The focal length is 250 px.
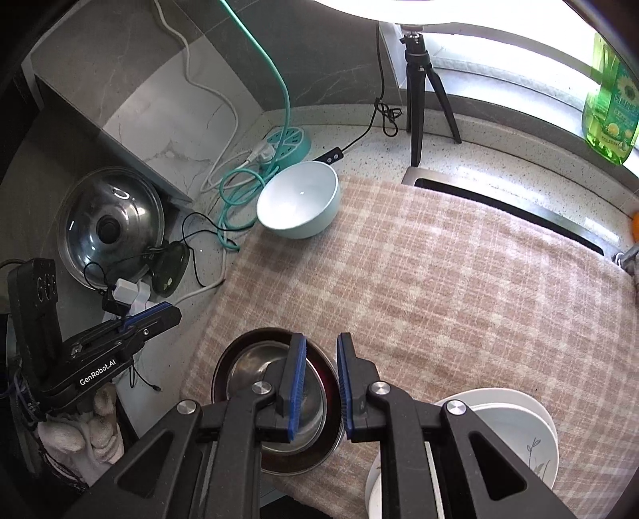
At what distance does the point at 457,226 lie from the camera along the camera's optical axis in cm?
25.7

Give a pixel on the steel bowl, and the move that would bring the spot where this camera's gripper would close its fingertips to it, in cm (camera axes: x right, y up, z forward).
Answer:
[255, 367], offset (-6.5, -5.1, 9.7)

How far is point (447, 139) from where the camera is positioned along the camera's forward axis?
1.107 ft

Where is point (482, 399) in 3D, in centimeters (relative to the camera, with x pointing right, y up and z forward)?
(14.4, -10.8, 16.5)

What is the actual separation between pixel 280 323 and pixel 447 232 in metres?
0.232

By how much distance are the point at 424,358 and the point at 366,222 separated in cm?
17.7

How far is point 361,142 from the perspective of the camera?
405 mm

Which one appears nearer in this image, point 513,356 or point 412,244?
point 513,356

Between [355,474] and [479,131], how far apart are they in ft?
1.663

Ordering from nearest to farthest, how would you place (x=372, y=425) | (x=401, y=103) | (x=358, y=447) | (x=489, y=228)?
(x=372, y=425) < (x=358, y=447) < (x=489, y=228) < (x=401, y=103)

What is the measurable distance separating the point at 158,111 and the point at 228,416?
20.65 inches

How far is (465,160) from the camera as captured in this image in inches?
12.30

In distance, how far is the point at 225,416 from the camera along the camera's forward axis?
0.062 m

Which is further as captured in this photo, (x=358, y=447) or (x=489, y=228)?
(x=489, y=228)

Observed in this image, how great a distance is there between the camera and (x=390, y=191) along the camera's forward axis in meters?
0.306

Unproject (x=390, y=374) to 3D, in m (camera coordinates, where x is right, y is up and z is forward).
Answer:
(0.071, -0.099, 0.233)

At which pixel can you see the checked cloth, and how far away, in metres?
(459, 288), 0.233 metres

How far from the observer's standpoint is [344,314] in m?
0.272

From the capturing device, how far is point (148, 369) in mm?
424
